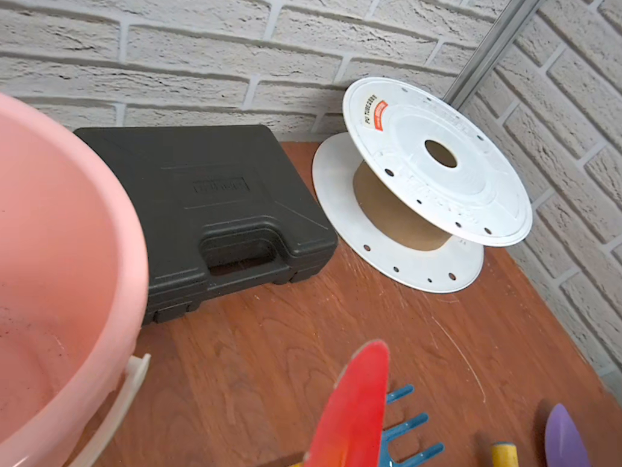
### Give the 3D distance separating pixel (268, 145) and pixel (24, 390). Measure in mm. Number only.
334

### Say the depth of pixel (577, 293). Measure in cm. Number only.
67.2

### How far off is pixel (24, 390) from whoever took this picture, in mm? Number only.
288

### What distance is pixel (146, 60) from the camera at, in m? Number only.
0.489

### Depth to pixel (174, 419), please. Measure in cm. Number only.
32.5

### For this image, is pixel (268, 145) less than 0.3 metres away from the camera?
no

